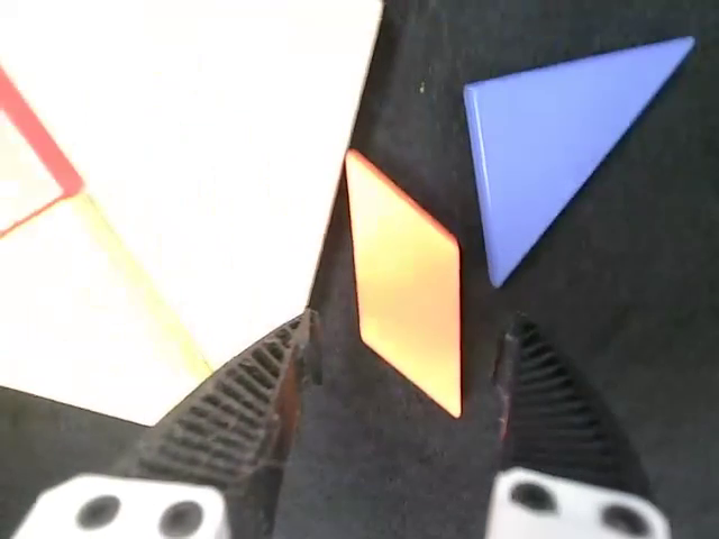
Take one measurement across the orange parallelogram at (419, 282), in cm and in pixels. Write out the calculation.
Real size ≈ 2.7 cm
Endpoints: (356, 288), (459, 279)
Size in pixels = √((459 − 356)² + (288 − 279)²) = 103 px
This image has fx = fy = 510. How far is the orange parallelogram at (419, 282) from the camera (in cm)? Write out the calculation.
Depth = focal length × real size ÷ size in pixels = 510 × 2.7 ÷ 103 = 13.4 cm
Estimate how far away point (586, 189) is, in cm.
12.5
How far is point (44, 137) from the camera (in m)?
0.124
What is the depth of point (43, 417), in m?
0.152
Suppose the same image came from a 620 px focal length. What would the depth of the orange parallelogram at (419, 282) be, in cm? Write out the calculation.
Depth = focal length × real size ÷ size in pixels = 620 × 2.7 ÷ 103 = 16.3 cm
